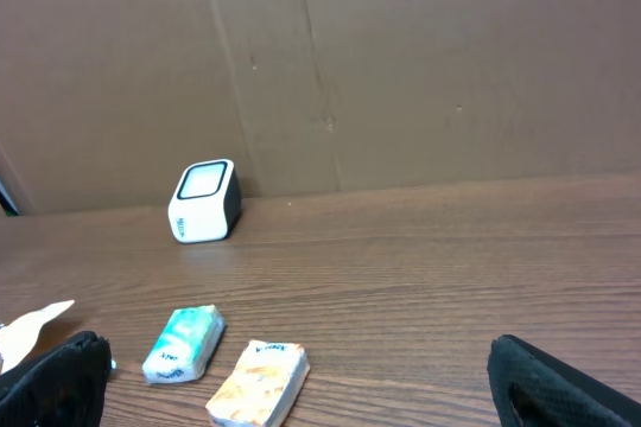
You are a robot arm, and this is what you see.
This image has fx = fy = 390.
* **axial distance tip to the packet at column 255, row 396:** 0.13m
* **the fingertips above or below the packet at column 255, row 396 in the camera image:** above
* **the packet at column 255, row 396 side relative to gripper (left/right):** left
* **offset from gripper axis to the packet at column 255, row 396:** left 0.04m and down 0.17m
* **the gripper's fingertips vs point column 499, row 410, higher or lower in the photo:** higher
